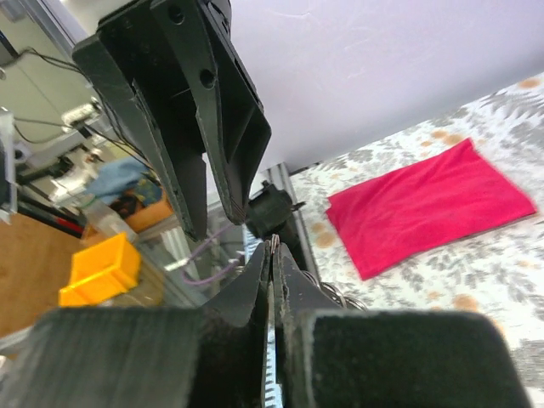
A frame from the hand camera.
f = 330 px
### Can you estimate how long the magenta cloth is? Measure in metres. A rough figure will do.
Estimated 0.29 metres.

### I'd like the distance from the camera to the magenta cloth. Measure in metres. A rough figure will do.
0.57 metres or so.

